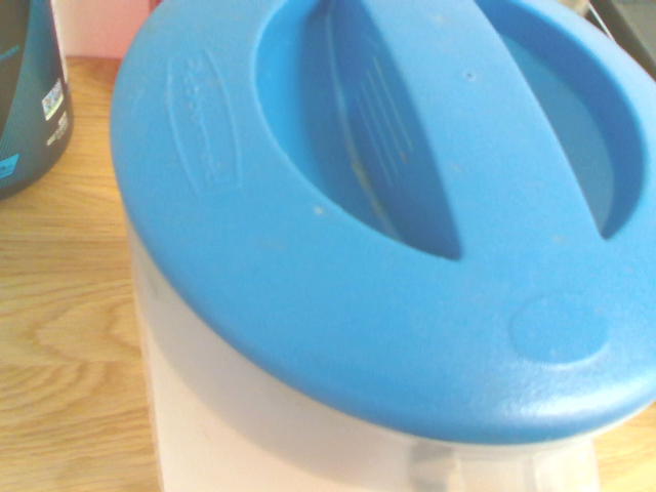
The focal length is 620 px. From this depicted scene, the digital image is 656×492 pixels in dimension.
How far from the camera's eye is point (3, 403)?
0.947 ft

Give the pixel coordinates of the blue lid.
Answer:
[388, 194]
